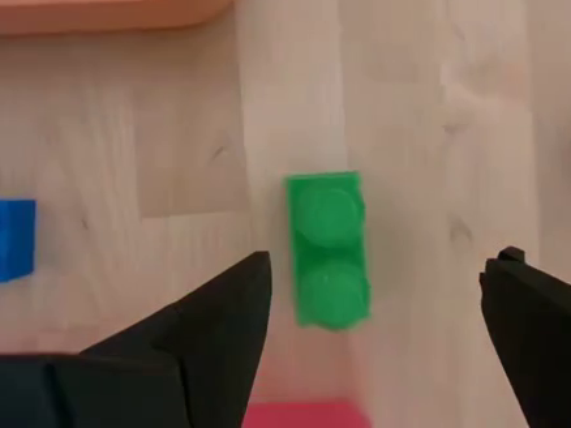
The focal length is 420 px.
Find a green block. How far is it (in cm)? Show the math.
Pixel: (329, 248)
Edge pixels: (323, 174), (335, 328)
Span in the image = √((335 − 323)² + (328 − 174)²) = 154 px
Real span ≈ 5.8 cm
Depth = focal length × real span / span in the image = 420 × 5.8 / 154 = 15.8 cm
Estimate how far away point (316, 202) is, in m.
0.154
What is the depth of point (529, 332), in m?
0.082
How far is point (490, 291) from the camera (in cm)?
9.9
